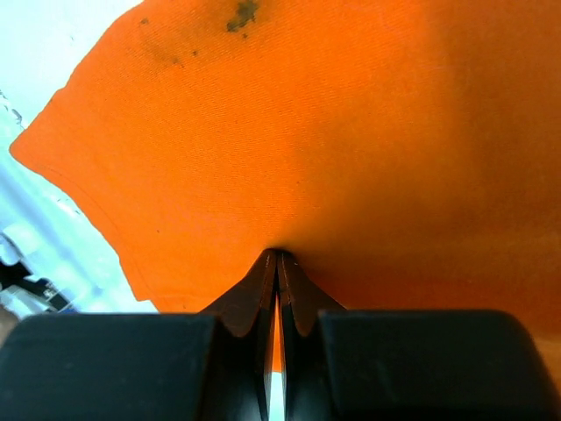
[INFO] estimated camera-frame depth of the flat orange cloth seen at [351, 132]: 10cm.
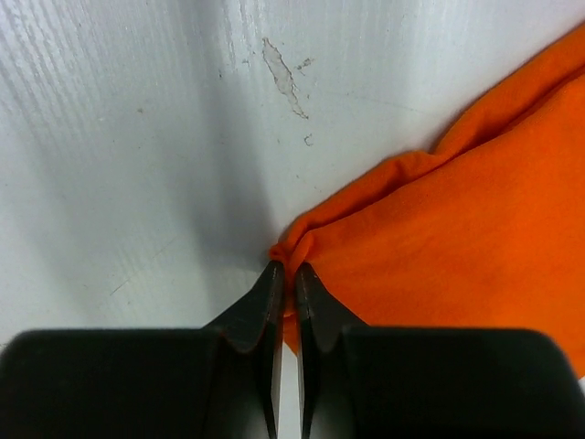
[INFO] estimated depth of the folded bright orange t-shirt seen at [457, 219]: 15cm.
